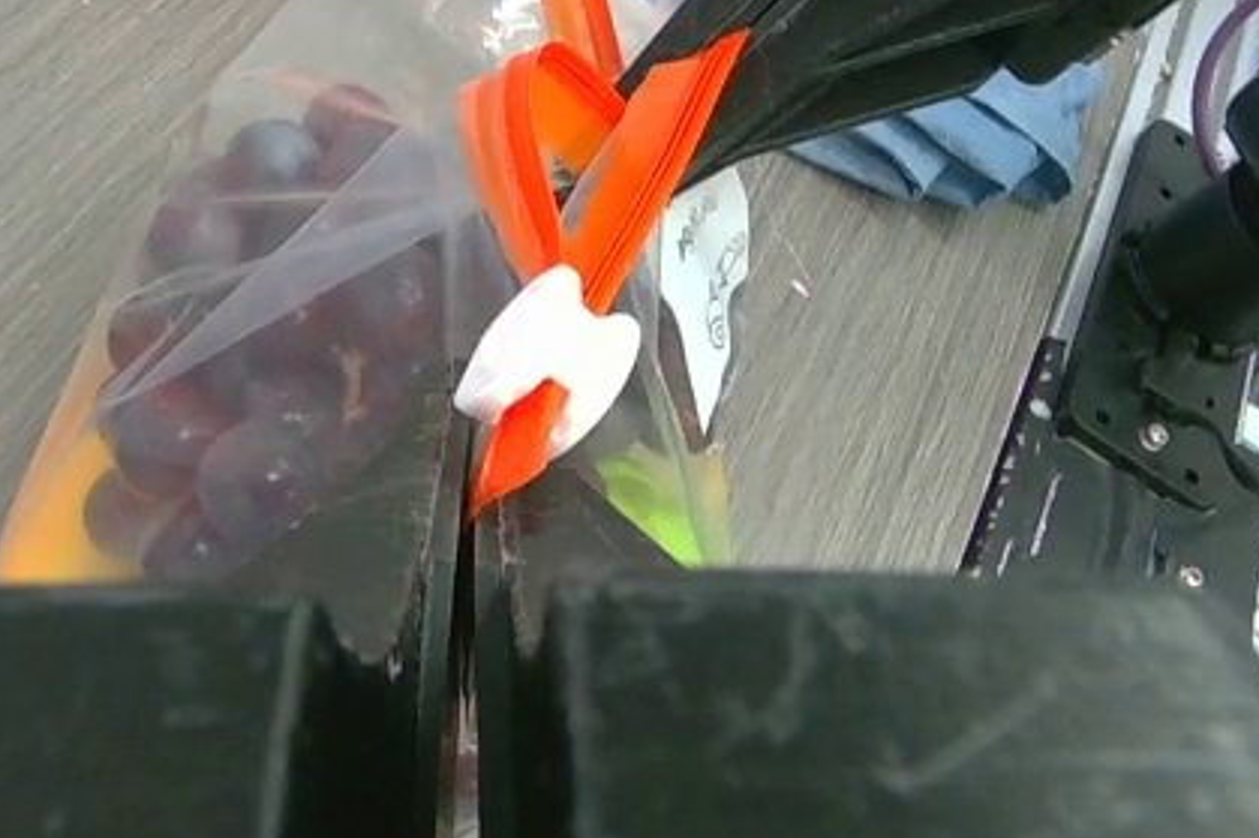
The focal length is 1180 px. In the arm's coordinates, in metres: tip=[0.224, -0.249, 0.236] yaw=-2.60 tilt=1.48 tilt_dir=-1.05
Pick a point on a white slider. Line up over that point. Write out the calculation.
White slider: at (545, 340)
Spot straight below the gripper: (274, 751)
Gap right in the picture ≈ 0.002 m
Gap up in the picture ≈ -0.009 m, ignoring height (the point only appears above the landing spot because of the viewpoint)
Picture right, in the arm's axes = (cos(yaw), sin(yaw)) = (cos(-2.60), sin(-2.60)) = (-0.857, -0.516)
Picture up, in the arm's axes = (-sin(yaw), cos(yaw)) = (0.516, -0.857)
Move = gap right × picture right + gap up × picture up = 0.002 × (-0.857, -0.516) + (-0.009) × (0.516, -0.857) = (-0.006, 0.007) m
New position = tip + move = (0.224, -0.249) + (-0.006, 0.007) = (0.218, -0.242) m
Distance to move = √((-0.006)² + 0.007²) = 0.009 m
Lined up to begin with (within 0.02 m)? 0.009 < 0.02, so yes
